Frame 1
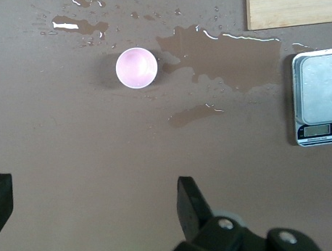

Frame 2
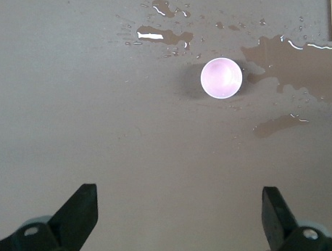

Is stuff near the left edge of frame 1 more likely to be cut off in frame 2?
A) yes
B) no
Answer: B
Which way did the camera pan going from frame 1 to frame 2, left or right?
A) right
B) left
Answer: B
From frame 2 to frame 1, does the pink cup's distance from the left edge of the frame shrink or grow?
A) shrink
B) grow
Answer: A
